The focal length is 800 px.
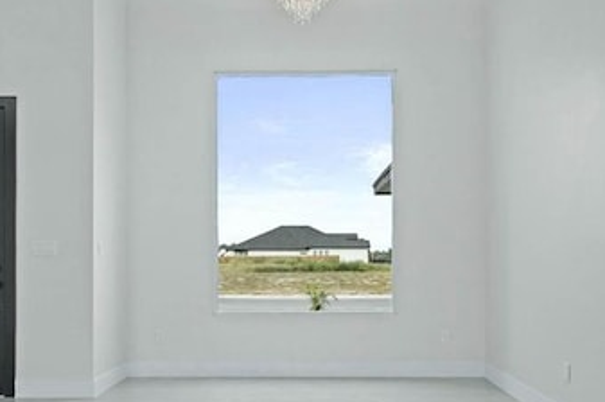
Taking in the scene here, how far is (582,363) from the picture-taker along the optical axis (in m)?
4.65

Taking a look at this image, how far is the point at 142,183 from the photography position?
7.39 m

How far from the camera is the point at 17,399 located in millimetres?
6149

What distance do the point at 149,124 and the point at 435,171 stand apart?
266 centimetres

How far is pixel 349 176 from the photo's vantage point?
7.88 meters

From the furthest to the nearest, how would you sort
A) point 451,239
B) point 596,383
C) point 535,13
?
point 451,239 > point 535,13 > point 596,383

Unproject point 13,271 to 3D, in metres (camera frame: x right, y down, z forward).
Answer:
(-2.28, 0.56, 6.31)

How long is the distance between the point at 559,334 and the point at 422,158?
8.69 feet

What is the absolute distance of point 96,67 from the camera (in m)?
6.48

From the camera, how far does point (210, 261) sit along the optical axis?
735cm

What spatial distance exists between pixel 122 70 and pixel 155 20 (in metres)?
0.58

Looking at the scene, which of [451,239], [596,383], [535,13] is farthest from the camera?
[451,239]

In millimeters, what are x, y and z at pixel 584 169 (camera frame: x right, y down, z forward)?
(1650, -181, 4679)

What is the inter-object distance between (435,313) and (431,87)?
2.07 meters

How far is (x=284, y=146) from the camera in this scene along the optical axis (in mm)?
7909

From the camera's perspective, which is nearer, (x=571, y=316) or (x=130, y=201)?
(x=571, y=316)

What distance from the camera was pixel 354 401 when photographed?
6.04m

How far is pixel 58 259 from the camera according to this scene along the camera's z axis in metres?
6.30

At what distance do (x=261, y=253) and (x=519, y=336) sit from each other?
8.97 ft

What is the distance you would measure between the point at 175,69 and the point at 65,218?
190 centimetres

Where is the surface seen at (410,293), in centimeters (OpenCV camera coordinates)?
(99, 85, 729)

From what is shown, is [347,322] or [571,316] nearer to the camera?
[571,316]

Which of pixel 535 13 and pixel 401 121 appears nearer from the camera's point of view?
pixel 535 13
